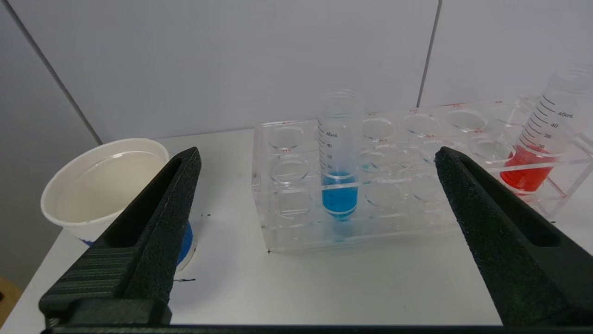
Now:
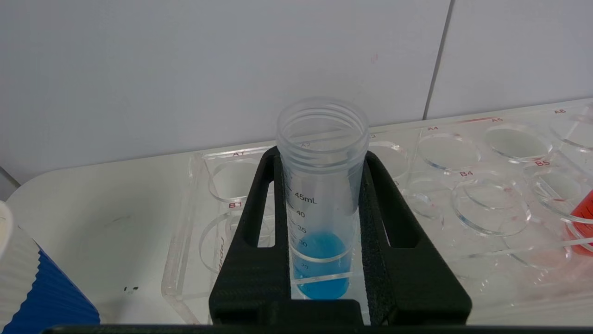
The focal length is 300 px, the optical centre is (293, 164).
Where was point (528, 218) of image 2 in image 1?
hidden
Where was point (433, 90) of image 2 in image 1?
[423, 88]
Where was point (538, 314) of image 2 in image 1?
hidden
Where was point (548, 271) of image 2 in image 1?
hidden
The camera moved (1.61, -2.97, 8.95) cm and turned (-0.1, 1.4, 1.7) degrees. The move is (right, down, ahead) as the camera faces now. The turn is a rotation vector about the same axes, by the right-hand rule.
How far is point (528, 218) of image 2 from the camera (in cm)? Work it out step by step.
Same point in image 1: hidden, so can't triangulate
Depth ≈ 20.9 cm
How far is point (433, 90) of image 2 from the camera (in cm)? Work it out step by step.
Same point in image 1: (423, 88)
Lens distortion: small
Corrected for the turn = (423, 88) rotated by (0.1, -1.4, -1.7) degrees = (412, 85)
Parallax in x = 412 - 433 = -21 px
Pixels from centre = 412 - 293 = 119 px
Depth = (focal length · move right - pixels from centre · move ahead) / parallax = (300 · 1.61 - 119 · 8.95) / (-21) = (483 - 1065.05) / (-21) = -582.05 / (-21) = 27.7 cm
